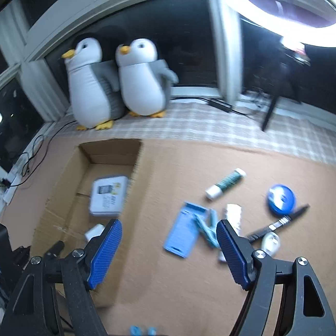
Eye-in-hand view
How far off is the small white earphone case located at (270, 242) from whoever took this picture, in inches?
About 6.5 in

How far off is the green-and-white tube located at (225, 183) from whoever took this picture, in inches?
About 9.2 in

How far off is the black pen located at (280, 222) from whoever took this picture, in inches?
About 7.0 in

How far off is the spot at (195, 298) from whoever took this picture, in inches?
About 6.1 in

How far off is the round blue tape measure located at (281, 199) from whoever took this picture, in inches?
About 7.7 in

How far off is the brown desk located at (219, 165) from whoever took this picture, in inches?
About 10.7 in

